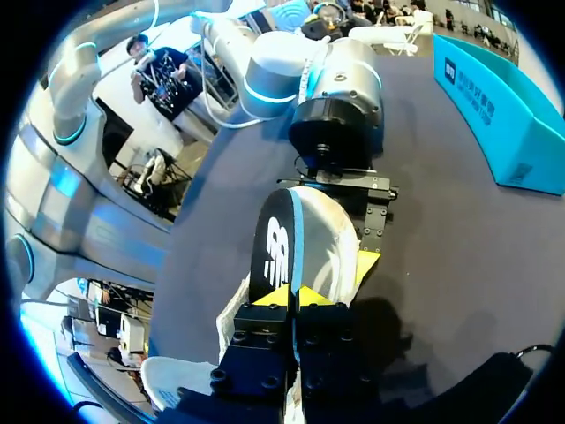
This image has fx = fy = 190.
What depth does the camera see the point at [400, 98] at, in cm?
29.0 cm
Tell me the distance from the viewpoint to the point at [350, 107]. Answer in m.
0.128 m
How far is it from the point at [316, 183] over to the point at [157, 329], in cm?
43.2 cm
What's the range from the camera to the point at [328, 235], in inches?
4.8 in
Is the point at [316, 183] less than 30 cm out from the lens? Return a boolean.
true
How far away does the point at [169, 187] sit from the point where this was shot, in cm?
195.7 cm
